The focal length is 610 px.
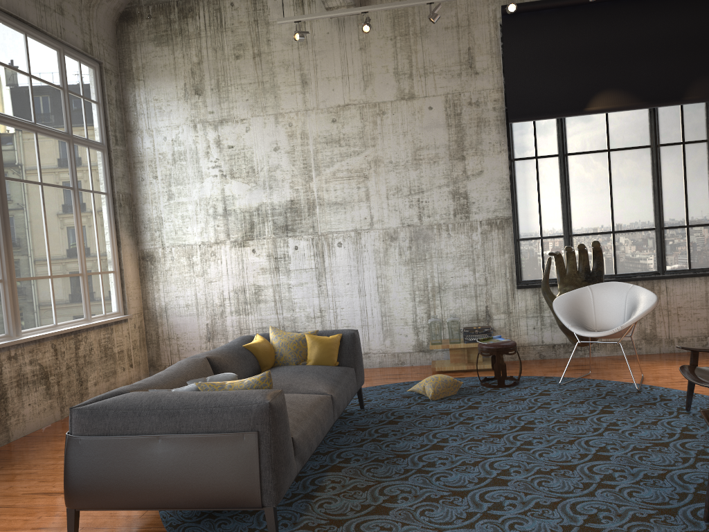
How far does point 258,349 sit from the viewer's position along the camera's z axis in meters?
5.59

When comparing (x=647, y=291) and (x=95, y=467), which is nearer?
(x=95, y=467)

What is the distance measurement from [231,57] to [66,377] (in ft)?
15.2

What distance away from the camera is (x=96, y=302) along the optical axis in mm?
7726

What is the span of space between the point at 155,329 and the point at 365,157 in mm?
3817

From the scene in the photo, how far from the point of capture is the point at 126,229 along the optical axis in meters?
8.43

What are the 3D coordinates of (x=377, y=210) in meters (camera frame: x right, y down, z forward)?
(0.31, -1.00, 8.15)

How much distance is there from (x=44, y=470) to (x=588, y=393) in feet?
16.3

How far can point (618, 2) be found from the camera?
753 cm

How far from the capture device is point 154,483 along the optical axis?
132 inches

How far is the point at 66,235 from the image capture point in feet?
23.7

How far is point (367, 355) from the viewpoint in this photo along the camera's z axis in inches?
327

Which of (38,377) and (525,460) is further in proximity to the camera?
(38,377)

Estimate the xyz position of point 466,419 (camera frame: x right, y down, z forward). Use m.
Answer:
(1.00, 1.20, 5.51)

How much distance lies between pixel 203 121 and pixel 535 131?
4.43 meters

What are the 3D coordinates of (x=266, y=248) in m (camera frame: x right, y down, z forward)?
(-1.20, -0.51, 8.40)

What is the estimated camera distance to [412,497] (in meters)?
3.87

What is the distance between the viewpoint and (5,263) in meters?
6.13

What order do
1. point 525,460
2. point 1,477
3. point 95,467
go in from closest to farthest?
point 95,467 → point 525,460 → point 1,477

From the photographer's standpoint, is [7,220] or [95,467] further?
[7,220]

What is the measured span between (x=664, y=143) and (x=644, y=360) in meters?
2.73

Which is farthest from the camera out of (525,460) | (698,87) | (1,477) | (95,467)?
(698,87)

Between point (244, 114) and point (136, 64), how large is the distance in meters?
1.70
